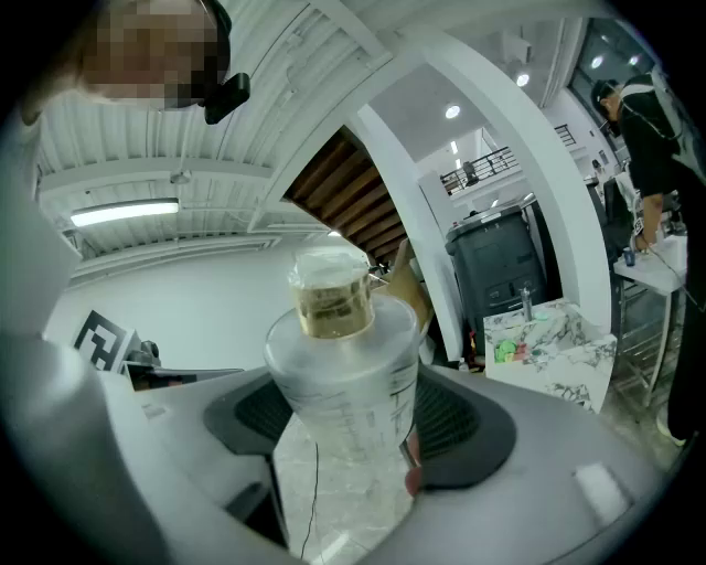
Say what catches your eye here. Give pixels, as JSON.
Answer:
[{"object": "clear bottle", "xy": [344, 386]}]

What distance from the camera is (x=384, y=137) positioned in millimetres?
1546

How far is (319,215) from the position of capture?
2583 mm

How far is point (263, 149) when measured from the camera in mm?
1418

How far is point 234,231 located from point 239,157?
5.453 feet

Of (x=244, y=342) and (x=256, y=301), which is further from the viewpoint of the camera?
(x=256, y=301)

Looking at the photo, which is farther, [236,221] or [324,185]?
[236,221]

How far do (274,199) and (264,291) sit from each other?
1.735 meters

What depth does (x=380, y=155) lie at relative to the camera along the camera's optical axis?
113.9 cm

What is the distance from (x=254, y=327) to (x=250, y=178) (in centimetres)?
232.8

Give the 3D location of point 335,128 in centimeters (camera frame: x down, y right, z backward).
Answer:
(-148.9, -16.7, -128.8)

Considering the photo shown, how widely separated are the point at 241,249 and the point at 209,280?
80.8 centimetres

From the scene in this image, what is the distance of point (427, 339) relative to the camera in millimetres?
1486

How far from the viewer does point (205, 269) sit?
7.486ft

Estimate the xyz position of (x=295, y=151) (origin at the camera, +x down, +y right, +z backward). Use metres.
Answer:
(-1.317, -0.590, -1.399)

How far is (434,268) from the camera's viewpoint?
109.7 cm

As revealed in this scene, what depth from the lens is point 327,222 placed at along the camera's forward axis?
2701 millimetres

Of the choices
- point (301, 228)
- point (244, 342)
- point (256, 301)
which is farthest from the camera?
point (301, 228)
